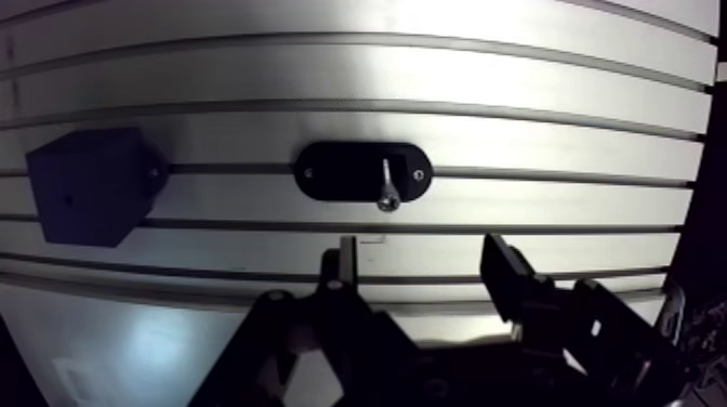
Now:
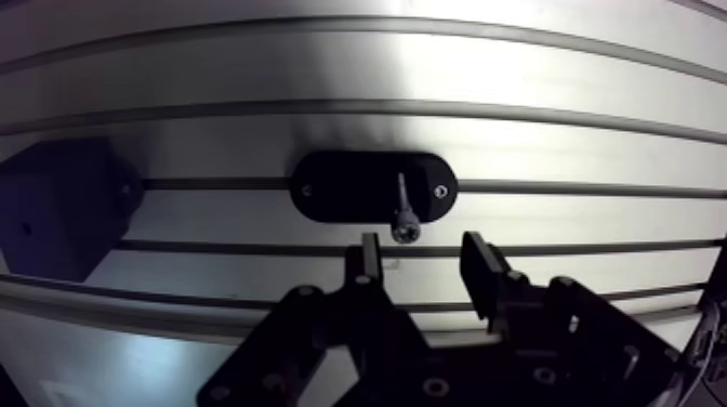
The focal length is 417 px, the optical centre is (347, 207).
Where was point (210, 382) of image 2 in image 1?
on the gripper
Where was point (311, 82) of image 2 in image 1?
[312, 85]
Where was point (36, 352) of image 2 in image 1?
[52, 329]
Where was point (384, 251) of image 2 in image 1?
[371, 228]
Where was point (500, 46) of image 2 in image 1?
[468, 55]
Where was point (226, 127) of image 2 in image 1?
[242, 120]
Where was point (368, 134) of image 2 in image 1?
[359, 128]
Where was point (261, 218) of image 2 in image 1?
[268, 198]
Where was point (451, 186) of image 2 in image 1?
[427, 171]
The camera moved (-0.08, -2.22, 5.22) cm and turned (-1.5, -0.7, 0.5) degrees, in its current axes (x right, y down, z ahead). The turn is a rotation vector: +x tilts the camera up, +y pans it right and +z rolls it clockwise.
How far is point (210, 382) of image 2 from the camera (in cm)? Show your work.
In image 1: it moves with the camera, so can't triangulate
Depth by eye ≈ 8.9 cm
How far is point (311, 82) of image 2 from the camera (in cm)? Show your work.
In image 1: (312, 85)
Lens distortion: small
With the camera's turn undone = (312, 85) rotated by (1.5, 0.7, -0.5) degrees = (316, 73)
Shift in y = 73 − 82 = -9 px, too small to triangulate
Depth by eye ≈ 23.6 cm
